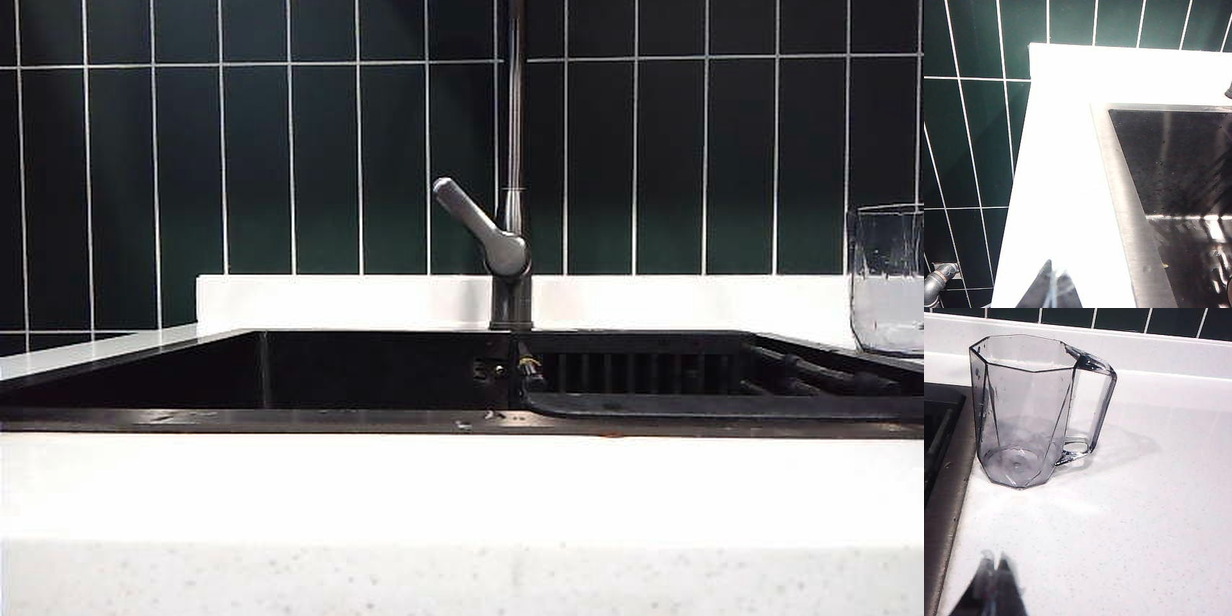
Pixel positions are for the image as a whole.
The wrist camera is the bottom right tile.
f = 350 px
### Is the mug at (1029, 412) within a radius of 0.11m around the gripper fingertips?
No.

